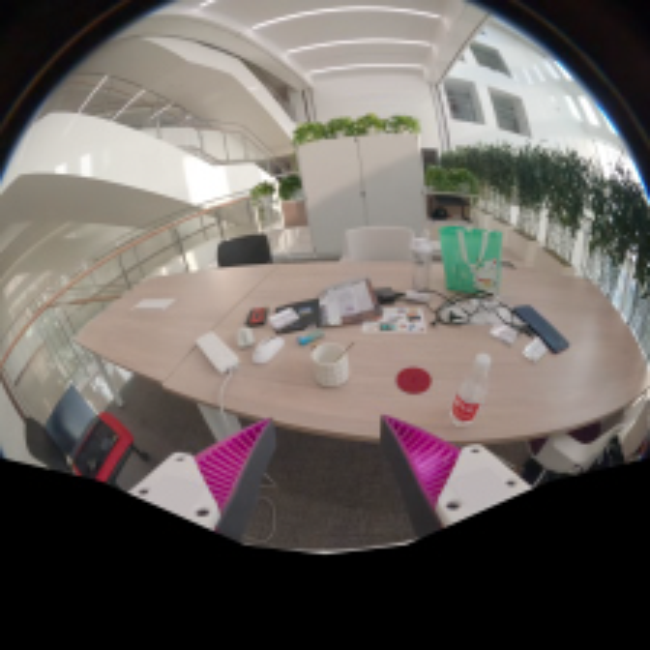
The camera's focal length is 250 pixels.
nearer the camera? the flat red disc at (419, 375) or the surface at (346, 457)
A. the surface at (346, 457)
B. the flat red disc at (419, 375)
B. the flat red disc at (419, 375)
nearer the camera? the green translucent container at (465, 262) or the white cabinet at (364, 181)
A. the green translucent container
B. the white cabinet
A. the green translucent container
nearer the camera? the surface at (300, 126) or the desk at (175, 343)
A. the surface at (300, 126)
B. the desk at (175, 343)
B. the desk at (175, 343)
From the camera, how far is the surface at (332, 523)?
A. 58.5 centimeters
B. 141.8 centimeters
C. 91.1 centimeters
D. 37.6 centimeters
C. 91.1 centimeters
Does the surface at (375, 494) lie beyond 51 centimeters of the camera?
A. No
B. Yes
B. Yes
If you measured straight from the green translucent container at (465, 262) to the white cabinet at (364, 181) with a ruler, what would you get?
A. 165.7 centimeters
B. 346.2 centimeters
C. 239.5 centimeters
C. 239.5 centimeters
